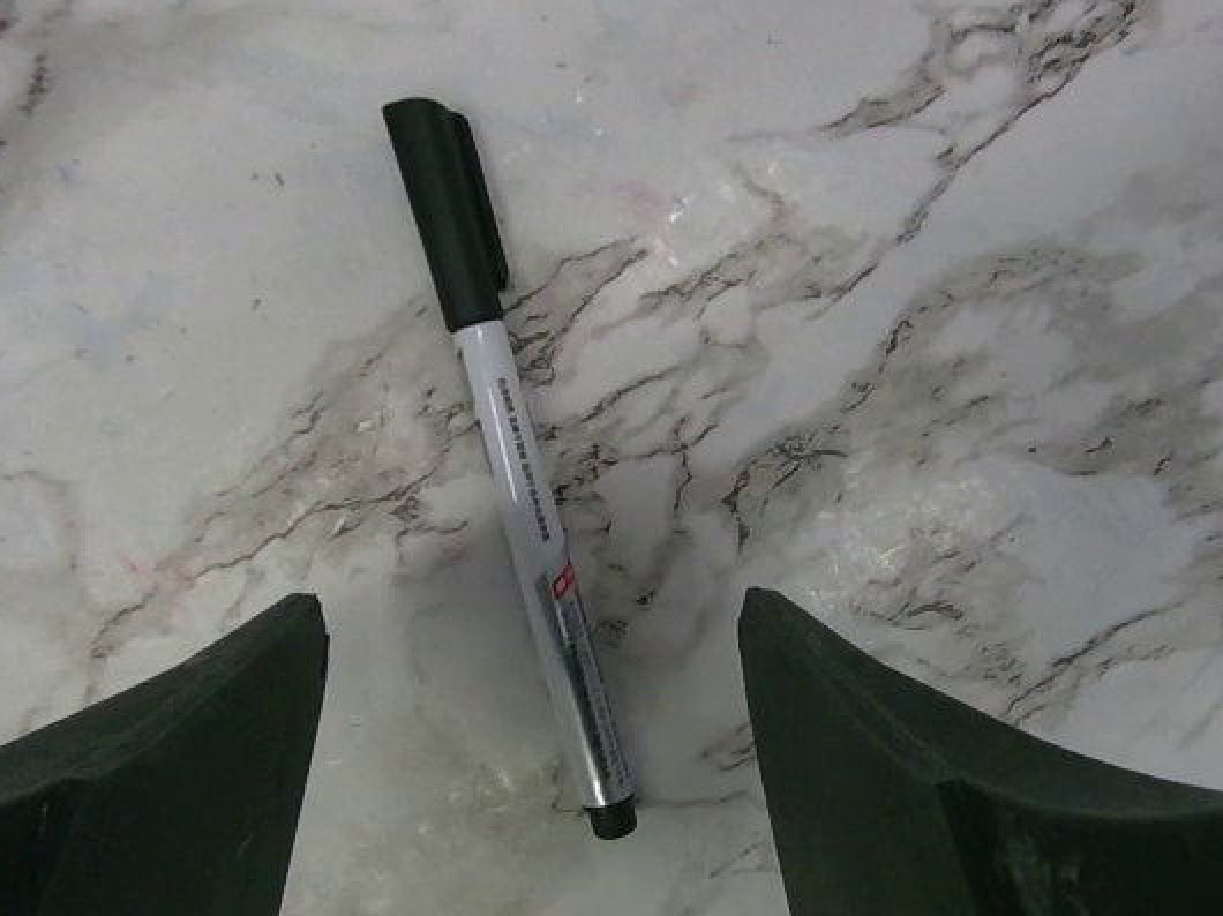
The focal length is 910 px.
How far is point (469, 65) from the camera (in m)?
0.17
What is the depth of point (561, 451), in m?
0.17
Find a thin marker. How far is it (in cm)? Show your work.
Position in the image: (432, 139)
Edges: (420, 100), (629, 832)
Span in pixels = sqrt((629 - 420)^2 + (832 - 100)^2) = 761 px
Physical span ≈ 14.1 cm
Distance = focal length * physical span / span in pixels = 910 * 14.1 / 761 = 16.9 cm
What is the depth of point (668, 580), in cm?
17.6
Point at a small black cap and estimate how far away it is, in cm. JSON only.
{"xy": [612, 820], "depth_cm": 17.3}
